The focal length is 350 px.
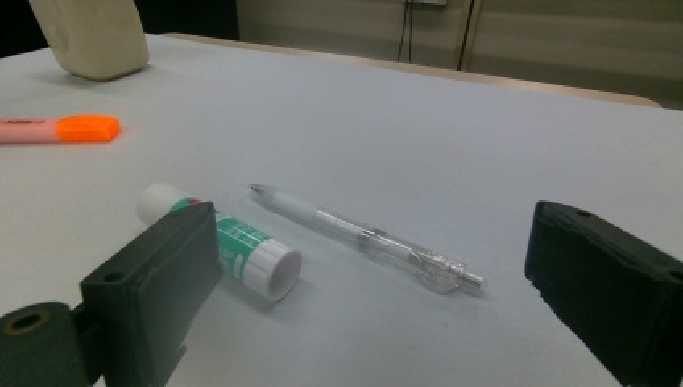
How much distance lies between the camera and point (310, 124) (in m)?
0.31

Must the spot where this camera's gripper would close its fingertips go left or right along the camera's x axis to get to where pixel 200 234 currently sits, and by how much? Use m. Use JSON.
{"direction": "left", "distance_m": 0.042}

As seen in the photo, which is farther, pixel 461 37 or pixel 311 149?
pixel 461 37

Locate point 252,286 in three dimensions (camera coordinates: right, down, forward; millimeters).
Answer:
(-39, 41, 153)

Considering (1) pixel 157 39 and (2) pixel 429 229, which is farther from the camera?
(1) pixel 157 39

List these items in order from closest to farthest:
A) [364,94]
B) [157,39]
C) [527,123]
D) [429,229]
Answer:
1. [429,229]
2. [527,123]
3. [364,94]
4. [157,39]

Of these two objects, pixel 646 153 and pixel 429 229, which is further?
pixel 646 153

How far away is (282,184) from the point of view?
0.772 feet

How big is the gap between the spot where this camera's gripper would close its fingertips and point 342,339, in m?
0.07

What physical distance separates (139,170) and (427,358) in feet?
0.74

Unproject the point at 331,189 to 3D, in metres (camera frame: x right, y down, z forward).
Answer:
(-0.006, -0.002, 0.230)

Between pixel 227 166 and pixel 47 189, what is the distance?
11.6cm

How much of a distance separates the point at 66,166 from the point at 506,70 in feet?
4.91

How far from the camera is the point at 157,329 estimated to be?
65 millimetres

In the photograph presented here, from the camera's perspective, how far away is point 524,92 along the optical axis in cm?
37.1

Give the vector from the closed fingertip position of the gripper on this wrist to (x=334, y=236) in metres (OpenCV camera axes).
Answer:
(-0.013, 0.018, 0.083)

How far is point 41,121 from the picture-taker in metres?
0.28

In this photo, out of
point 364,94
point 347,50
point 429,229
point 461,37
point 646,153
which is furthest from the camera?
point 347,50

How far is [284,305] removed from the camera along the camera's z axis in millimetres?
159

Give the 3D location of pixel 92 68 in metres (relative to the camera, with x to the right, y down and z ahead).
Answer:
(-0.273, -0.136, 0.381)

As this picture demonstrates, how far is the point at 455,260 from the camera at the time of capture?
17.7cm

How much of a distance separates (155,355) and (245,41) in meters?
1.88

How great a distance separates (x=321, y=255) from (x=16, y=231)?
0.577 ft

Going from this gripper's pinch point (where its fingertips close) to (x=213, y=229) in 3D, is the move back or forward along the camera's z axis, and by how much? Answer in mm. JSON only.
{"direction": "back", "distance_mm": 22}

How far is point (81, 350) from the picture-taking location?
5.4 centimetres

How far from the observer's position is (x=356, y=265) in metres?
0.18
